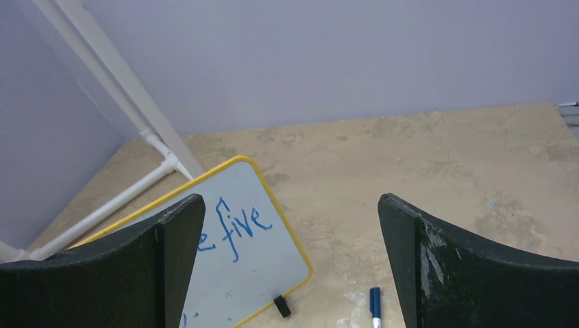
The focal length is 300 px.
Do you think point 372,274 or point 396,50 is closer to the camera?
point 372,274
What's the depth to point 201,83?
73 centimeters
How far does point 137,198 sit from point 201,83?
31 centimeters
